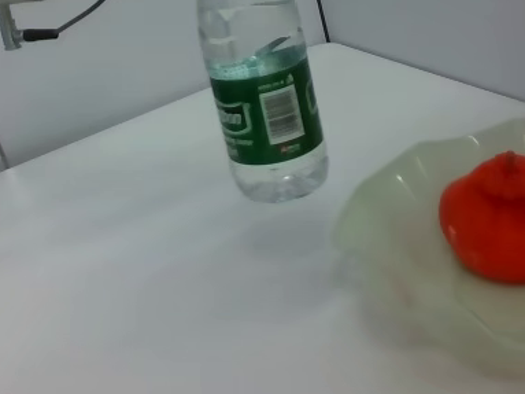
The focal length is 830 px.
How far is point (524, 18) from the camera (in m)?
0.675
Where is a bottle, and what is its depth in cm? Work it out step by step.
Pixel: (251, 35)
Edges: (204, 61), (303, 37)
Size in pixels = √((303 - 204)² + (61 - 37)²) = 102 px
Actual size ≈ 5.9 cm
Depth = focal length · actual size / size in pixels = 830 · 5.9 / 102 = 48.0 cm
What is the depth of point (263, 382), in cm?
47.2
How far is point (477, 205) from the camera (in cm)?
49.1
